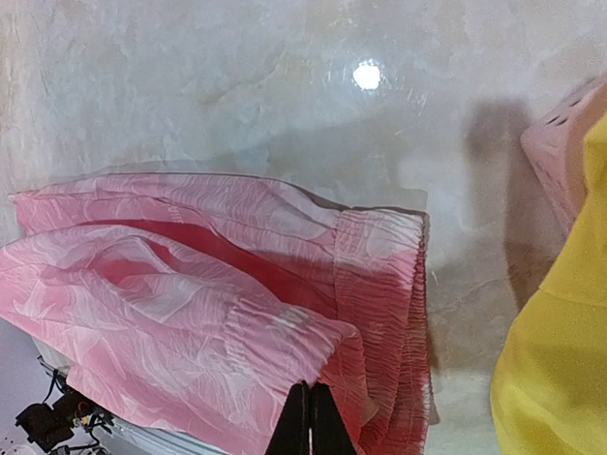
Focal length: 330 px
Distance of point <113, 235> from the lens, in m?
0.225m or so.
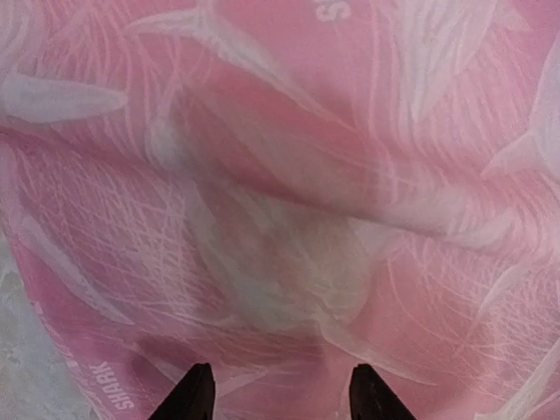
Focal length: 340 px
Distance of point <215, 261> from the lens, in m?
0.097m or so.
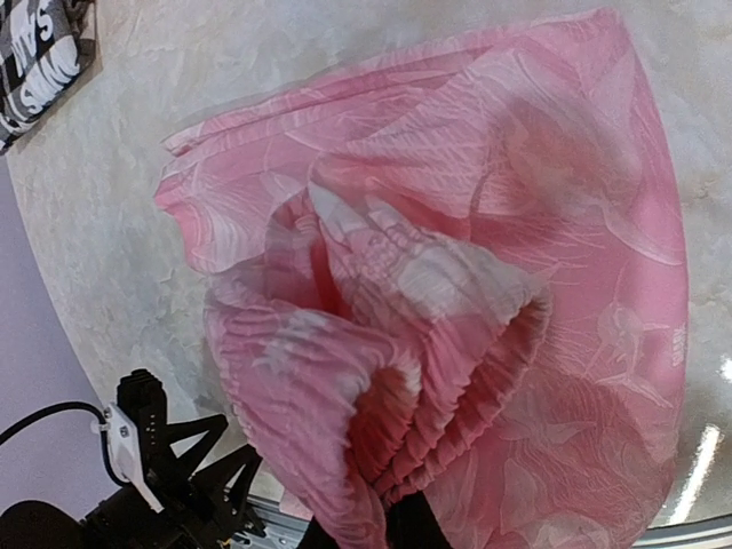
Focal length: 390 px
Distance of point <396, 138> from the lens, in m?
0.180m or so.
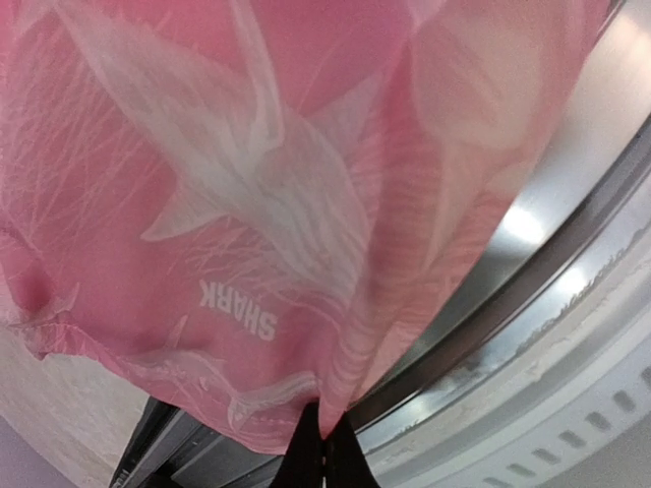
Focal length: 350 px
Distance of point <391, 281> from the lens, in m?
0.071m or so.
